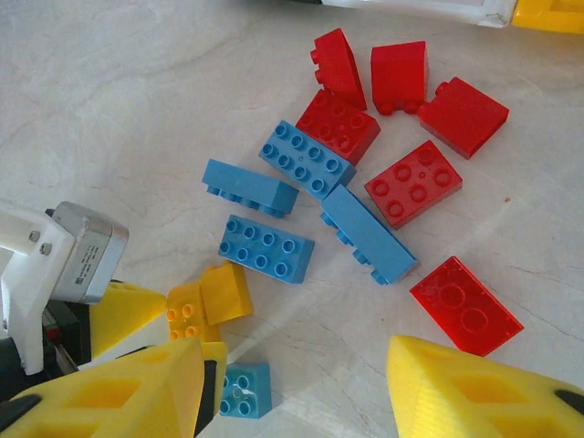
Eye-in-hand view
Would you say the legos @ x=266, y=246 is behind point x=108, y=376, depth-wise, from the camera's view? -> Yes.
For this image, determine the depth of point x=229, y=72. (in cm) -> Around 31.0 cm.
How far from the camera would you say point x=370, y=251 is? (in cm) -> 20.4 cm from the camera.
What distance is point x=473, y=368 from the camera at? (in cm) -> The camera is 7.1 cm from point x=473, y=368.
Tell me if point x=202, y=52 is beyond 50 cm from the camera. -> No.
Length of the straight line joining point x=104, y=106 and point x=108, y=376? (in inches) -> Just about 14.9 in.
